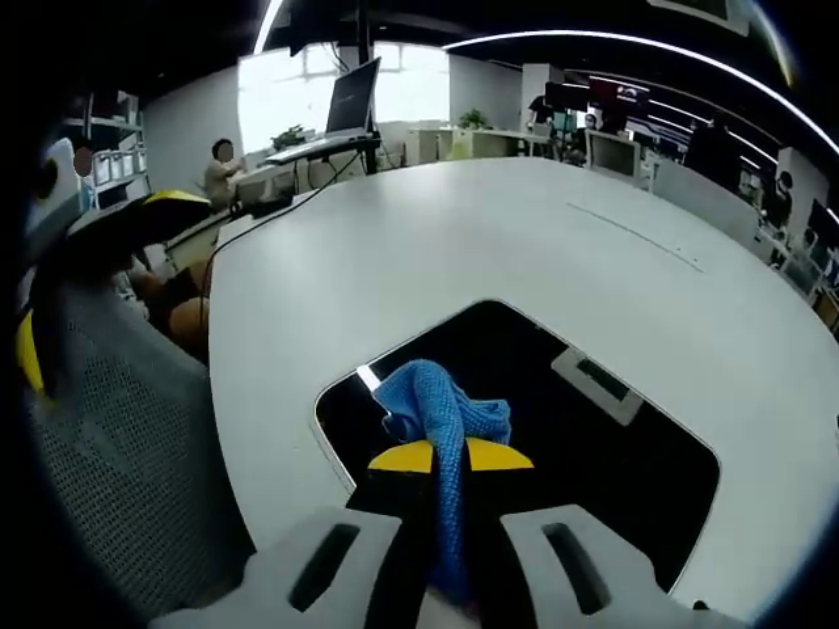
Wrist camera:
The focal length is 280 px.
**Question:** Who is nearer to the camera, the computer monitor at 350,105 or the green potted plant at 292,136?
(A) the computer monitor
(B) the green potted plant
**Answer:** A

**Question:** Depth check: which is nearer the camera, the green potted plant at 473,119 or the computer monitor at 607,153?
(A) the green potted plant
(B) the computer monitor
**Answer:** B

